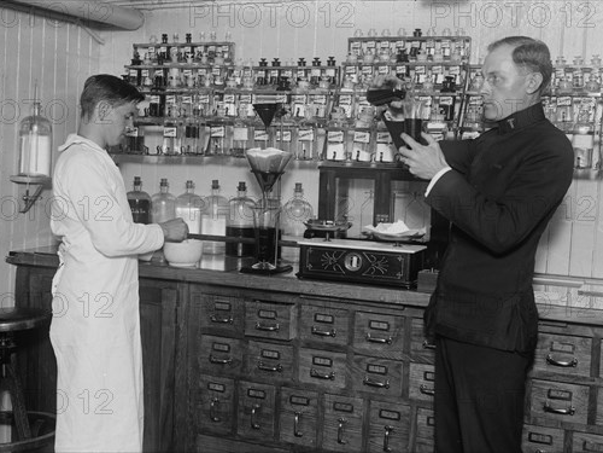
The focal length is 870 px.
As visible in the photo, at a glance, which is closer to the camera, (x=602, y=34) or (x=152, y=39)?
(x=602, y=34)

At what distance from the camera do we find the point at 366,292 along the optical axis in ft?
12.8

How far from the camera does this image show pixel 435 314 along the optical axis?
10.5 ft

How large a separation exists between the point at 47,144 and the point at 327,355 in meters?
2.13

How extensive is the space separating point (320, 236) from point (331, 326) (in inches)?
23.3

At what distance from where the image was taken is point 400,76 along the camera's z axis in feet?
15.0

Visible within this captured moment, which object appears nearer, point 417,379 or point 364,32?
point 417,379

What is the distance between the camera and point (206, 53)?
16.8 ft

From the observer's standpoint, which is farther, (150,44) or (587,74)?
(150,44)

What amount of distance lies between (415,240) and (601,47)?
1.37m

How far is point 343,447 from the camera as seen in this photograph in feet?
13.1

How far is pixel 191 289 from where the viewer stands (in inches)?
169

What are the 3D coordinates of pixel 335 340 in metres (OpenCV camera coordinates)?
(0.16, 0.52, 3.99)

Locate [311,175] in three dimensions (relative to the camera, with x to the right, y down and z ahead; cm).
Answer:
(6, -29, 501)

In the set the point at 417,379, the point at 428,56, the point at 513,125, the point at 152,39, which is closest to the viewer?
the point at 513,125

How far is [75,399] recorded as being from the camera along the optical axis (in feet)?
11.1

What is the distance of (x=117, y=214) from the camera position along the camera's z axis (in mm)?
3300

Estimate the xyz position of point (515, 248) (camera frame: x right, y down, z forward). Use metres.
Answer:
(0.74, 0.08, 3.03)

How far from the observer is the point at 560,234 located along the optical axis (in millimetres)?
4542

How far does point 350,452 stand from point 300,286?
78cm

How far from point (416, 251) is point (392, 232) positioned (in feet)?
0.71

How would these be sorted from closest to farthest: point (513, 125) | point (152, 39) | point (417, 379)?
point (513, 125) → point (417, 379) → point (152, 39)

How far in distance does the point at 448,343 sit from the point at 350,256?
37.3 inches
